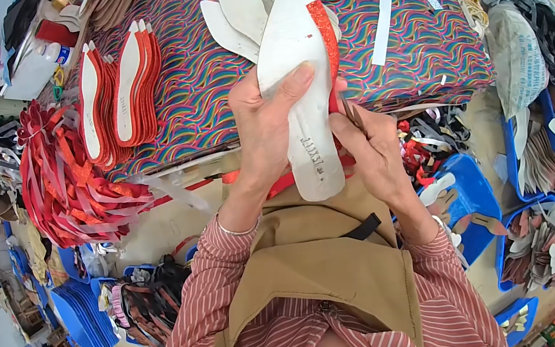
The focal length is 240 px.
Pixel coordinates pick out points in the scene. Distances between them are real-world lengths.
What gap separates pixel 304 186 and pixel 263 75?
135 mm

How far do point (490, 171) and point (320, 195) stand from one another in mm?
1301

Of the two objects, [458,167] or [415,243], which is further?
[458,167]

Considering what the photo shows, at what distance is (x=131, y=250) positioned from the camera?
4.530ft

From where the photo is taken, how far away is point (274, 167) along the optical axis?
223 mm

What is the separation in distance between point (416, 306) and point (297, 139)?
0.693ft

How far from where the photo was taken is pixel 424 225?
0.847 feet

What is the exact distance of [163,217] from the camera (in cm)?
125.6

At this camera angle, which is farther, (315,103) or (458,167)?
(458,167)

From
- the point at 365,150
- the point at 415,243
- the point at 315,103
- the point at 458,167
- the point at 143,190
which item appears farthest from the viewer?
the point at 458,167

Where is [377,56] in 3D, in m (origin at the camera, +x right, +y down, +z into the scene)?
(0.171, -0.207, 0.350)

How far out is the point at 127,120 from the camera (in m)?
0.37

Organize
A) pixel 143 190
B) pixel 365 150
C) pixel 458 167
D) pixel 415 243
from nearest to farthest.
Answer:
1. pixel 365 150
2. pixel 415 243
3. pixel 143 190
4. pixel 458 167

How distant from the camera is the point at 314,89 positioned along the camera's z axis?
21.6 centimetres

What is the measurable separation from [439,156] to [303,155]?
927mm

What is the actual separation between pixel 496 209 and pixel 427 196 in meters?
0.43

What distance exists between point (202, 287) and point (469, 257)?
4.155 ft

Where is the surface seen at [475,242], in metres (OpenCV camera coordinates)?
(1.037, 0.365, 0.883)

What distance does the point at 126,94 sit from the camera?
1.193 ft

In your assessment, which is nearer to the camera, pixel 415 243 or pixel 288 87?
pixel 288 87

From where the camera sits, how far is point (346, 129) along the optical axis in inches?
8.24

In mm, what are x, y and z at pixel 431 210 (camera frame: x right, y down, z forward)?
(695, 164, 896)

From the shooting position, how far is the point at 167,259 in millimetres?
1049
